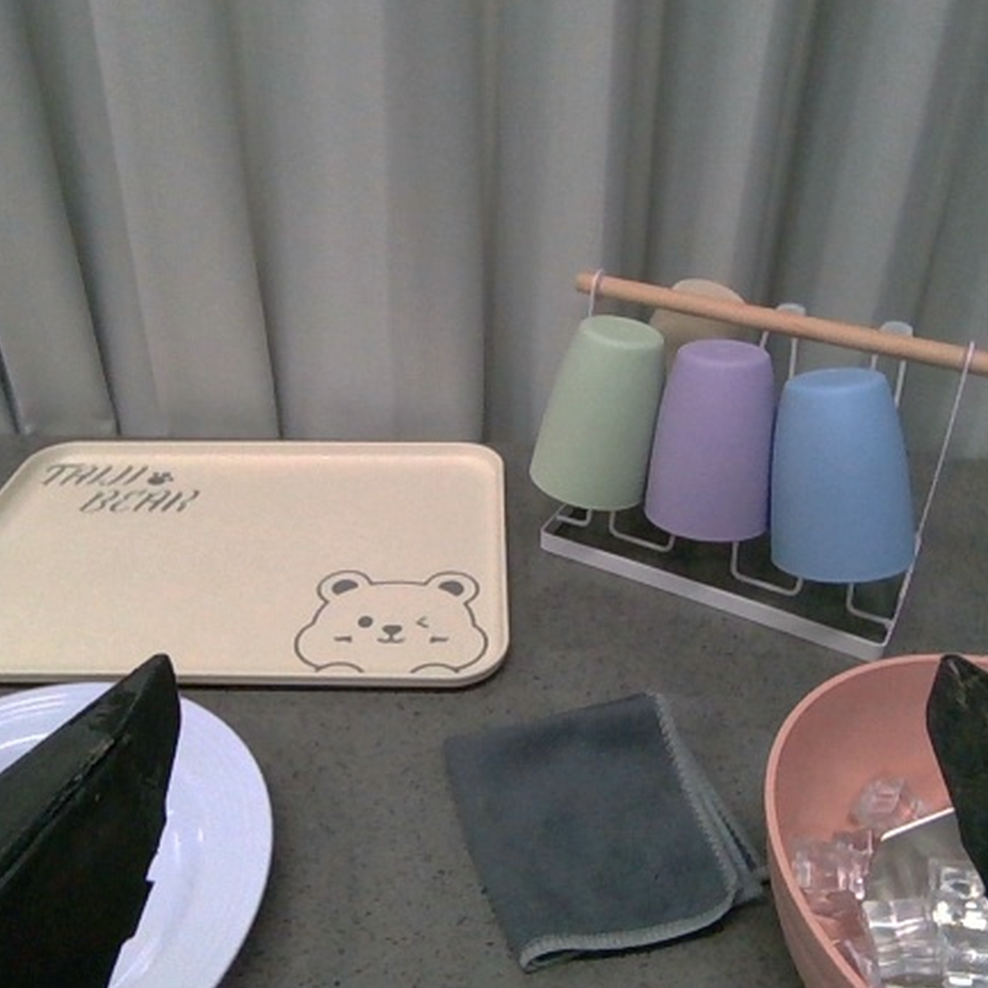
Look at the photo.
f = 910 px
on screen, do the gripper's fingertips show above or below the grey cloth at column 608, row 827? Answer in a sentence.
The gripper's fingertips appear above the grey cloth at column 608, row 827 in the picture.
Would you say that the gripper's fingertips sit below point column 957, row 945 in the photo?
No.
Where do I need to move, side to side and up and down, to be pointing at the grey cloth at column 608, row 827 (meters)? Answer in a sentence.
Adjust 0.061m right and 0.288m down.
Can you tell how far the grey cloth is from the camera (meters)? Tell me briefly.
0.427m.
